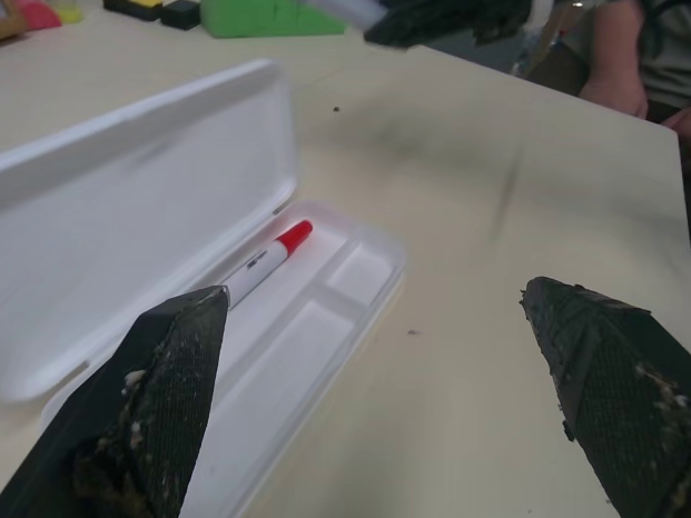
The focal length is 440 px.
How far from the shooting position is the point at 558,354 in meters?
0.087

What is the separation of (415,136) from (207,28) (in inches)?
13.25

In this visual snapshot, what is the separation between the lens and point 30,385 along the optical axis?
0.557ft

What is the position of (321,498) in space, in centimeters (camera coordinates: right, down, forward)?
(-1.0, 10.0, 18.1)

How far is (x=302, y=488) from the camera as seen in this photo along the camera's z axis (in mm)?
183

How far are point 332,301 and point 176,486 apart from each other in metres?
0.191

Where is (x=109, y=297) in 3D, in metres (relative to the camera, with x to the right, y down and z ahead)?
(-0.106, 0.017, 0.197)

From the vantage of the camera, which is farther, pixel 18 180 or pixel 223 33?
pixel 223 33

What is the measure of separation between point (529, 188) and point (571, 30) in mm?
688

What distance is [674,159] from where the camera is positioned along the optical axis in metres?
0.537

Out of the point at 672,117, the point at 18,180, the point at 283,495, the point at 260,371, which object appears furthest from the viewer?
the point at 672,117

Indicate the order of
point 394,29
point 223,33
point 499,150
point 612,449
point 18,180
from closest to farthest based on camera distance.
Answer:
1. point 612,449
2. point 18,180
3. point 394,29
4. point 499,150
5. point 223,33

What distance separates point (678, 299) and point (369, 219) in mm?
229

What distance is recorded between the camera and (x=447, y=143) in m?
0.434

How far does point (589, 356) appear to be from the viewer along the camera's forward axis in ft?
0.252

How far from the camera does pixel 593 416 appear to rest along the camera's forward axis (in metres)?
0.075

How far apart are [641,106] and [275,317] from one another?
2.862ft

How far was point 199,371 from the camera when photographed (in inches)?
3.20

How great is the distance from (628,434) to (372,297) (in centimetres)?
20.1

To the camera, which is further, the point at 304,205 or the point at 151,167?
the point at 304,205

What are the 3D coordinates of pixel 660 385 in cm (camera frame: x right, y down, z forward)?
(4.4, 1.8, 6.0)

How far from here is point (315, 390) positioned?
8.43 inches

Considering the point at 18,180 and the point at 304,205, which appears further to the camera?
the point at 304,205
